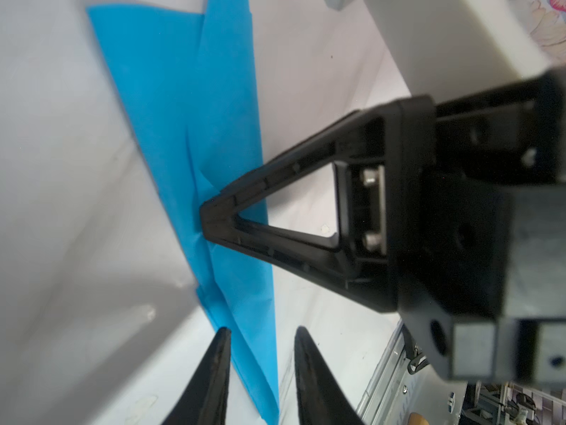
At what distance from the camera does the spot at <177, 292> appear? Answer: ~4.0 in
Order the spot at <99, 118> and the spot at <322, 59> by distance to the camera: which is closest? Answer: the spot at <99, 118>
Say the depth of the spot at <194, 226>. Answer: ~4.1 in
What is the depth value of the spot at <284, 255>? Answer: ~3.9 in
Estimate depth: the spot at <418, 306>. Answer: ~2.9 in
